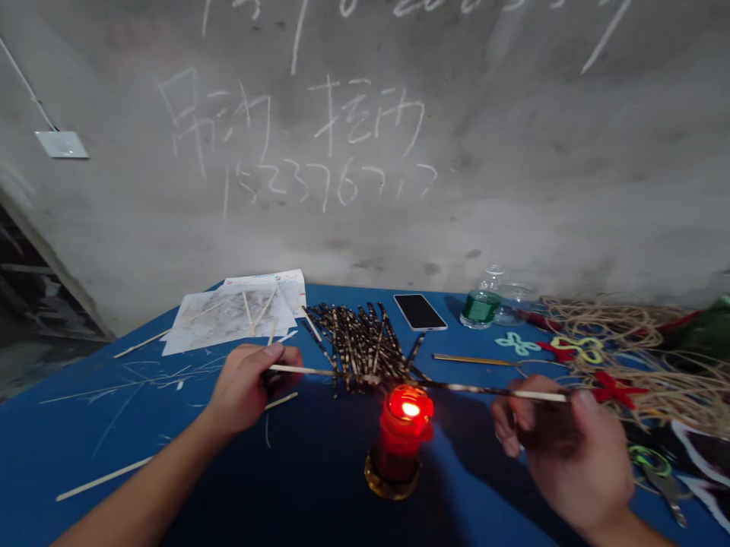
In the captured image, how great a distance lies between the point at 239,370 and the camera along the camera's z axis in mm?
191

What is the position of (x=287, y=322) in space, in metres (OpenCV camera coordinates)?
(-0.166, 0.139, 0.505)

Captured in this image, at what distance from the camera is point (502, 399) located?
196 mm

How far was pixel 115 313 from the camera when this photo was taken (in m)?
0.94

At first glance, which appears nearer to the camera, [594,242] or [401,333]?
[401,333]

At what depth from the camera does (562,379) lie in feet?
1.28

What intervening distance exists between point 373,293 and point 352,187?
367 mm

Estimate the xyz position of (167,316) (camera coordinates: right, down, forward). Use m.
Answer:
(-0.436, 0.126, 0.511)

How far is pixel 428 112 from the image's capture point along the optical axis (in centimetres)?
47.8

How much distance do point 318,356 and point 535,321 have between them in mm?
467

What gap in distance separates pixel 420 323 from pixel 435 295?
16.0 centimetres

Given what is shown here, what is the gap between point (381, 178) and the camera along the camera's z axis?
1.818 ft

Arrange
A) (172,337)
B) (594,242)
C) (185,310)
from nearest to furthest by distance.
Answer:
(172,337), (185,310), (594,242)

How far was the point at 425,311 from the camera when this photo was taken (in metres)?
0.56

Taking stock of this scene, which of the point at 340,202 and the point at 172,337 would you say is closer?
the point at 172,337

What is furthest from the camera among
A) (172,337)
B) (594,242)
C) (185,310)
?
(594,242)

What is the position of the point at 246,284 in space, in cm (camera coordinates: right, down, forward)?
(-34.5, 4.3, 68.1)

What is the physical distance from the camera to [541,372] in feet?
1.33

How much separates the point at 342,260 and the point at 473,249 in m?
0.35

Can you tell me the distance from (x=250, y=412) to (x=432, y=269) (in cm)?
59.0

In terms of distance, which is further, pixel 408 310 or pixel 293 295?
pixel 293 295

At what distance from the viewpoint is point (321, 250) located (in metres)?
0.68

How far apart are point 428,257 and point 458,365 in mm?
367
